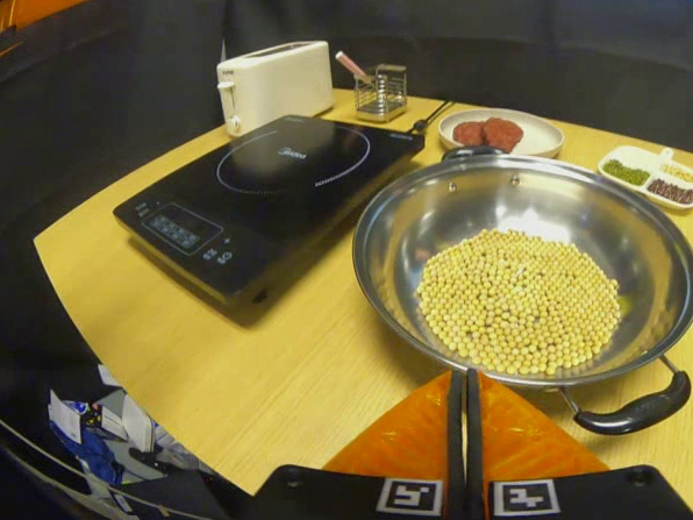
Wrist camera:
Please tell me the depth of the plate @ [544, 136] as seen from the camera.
about 53.7 centimeters

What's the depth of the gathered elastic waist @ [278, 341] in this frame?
not found

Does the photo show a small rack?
yes

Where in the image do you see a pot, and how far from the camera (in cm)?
[526, 264], 31.6 centimeters

